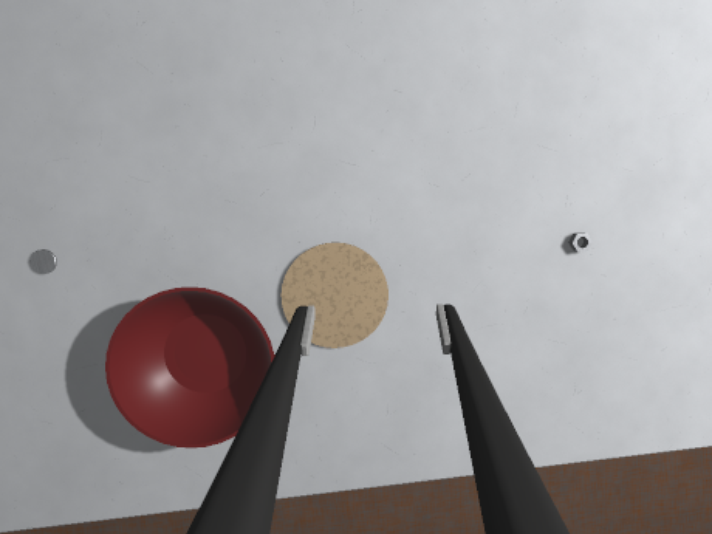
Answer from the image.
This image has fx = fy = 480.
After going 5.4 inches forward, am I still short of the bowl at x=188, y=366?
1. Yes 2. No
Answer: 1. Yes
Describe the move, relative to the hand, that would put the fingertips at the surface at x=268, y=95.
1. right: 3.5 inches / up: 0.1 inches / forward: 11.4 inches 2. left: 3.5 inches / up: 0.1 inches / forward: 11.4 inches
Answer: 2. left: 3.5 inches / up: 0.1 inches / forward: 11.4 inches
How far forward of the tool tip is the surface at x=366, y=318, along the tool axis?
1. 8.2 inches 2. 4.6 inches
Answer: 1. 8.2 inches
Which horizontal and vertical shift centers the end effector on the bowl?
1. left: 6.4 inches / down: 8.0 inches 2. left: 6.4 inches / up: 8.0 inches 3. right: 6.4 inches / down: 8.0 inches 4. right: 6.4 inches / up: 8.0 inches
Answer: 1. left: 6.4 inches / down: 8.0 inches
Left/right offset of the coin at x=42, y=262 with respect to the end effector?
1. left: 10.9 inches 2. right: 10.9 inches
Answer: 1. left: 10.9 inches
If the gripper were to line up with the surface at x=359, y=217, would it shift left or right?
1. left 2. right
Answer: 1. left
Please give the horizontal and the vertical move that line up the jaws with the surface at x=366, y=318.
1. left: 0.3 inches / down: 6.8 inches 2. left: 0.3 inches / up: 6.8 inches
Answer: 1. left: 0.3 inches / down: 6.8 inches
